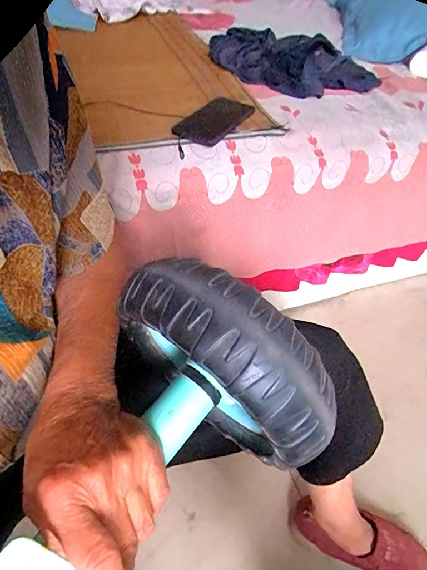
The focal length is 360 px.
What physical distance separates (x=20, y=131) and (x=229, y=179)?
0.41m

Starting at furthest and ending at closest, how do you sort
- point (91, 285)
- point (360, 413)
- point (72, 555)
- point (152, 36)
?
1. point (152, 36)
2. point (360, 413)
3. point (91, 285)
4. point (72, 555)

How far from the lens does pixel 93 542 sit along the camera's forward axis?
184mm

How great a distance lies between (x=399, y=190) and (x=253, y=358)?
2.659 ft

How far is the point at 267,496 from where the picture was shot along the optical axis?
0.65 meters

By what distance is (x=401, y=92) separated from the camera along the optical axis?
81.3cm

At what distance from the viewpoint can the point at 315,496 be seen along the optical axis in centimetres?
54.0

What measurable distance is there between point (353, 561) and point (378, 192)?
0.68 metres

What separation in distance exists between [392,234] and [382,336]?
276mm

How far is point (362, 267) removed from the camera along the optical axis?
85.0cm

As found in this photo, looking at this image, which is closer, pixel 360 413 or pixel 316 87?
pixel 360 413

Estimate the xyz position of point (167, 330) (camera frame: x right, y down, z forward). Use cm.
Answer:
(-2.9, 2.9, 22.6)

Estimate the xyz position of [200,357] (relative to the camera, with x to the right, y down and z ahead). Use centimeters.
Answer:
(-0.8, 4.4, 21.6)

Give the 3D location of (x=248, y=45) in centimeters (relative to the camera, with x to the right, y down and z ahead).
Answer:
(7.8, -52.6, 78.8)

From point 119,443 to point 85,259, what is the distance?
175 mm

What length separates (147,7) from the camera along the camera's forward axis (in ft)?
3.54

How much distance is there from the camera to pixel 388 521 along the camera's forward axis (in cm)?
60.9

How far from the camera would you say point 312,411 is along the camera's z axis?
217mm

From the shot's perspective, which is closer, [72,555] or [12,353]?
[72,555]

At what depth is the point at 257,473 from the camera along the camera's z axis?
0.67m

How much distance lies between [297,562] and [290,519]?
0.06 meters

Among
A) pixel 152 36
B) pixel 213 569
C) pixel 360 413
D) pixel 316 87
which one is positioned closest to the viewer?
pixel 360 413

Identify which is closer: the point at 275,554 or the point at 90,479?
the point at 90,479
